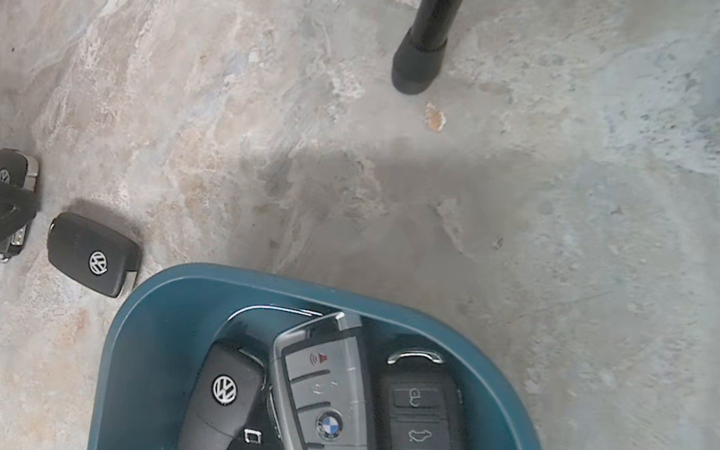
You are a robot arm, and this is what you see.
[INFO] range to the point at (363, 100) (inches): 10
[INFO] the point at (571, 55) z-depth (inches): 9
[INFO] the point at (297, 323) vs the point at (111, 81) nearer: point at (297, 323)
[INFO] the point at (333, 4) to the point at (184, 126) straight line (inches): 4
